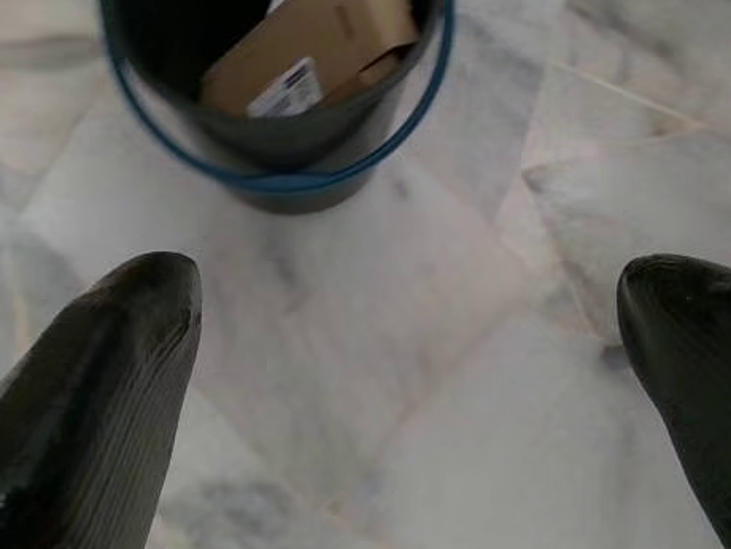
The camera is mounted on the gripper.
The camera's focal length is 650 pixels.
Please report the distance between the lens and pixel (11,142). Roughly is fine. 78 cm
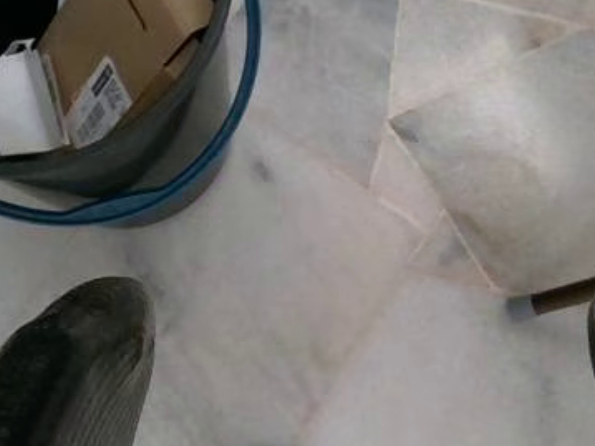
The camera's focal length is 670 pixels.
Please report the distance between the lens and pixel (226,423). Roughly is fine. 66 cm
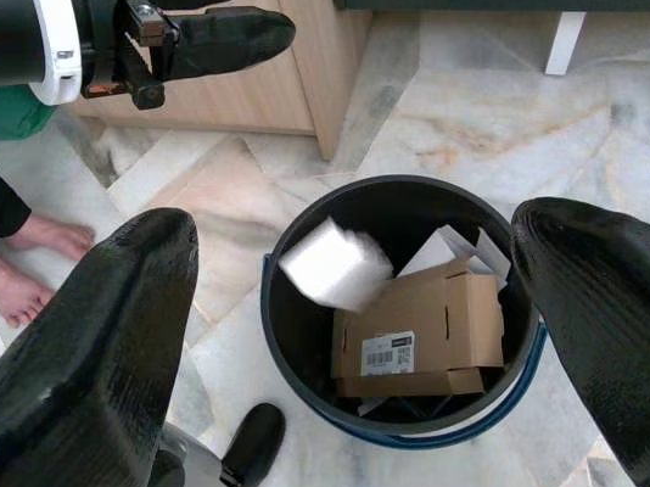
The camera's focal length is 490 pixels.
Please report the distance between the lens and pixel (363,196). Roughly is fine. 61 cm
